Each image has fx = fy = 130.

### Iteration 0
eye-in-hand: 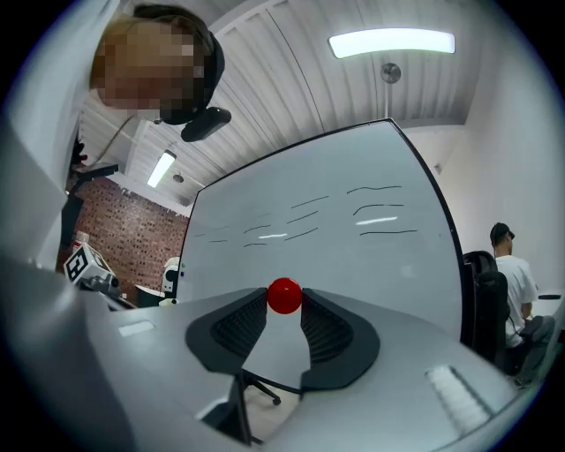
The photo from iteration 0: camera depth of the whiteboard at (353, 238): 0.320m

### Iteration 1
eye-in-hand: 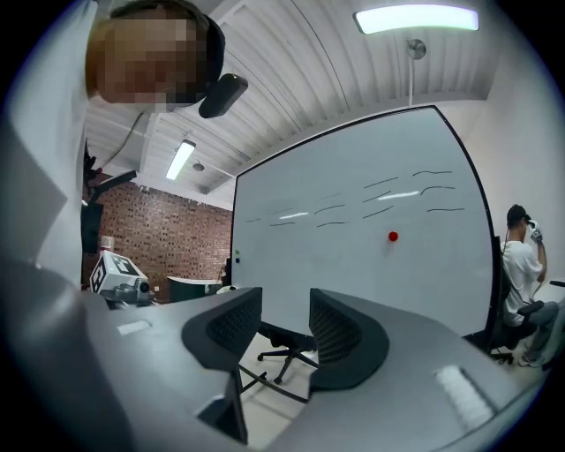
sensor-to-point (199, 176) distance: 2.880m
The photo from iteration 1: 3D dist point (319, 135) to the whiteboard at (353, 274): 0.637m
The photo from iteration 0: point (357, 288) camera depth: 0.275m
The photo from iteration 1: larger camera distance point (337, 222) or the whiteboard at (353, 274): point (337, 222)
